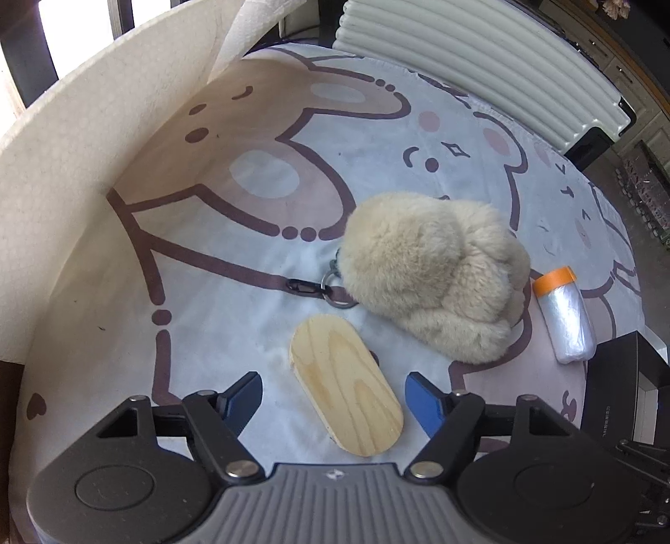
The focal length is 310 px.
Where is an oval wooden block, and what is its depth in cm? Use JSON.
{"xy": [347, 390], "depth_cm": 17.8}
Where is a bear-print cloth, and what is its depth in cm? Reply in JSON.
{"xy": [171, 299], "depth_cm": 19.9}
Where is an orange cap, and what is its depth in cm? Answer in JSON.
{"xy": [561, 276], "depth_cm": 22.8}
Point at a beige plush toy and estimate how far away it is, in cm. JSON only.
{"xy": [443, 269], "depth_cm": 16.9}
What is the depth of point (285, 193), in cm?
24.3
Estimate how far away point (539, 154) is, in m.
0.358
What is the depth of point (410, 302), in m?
0.181
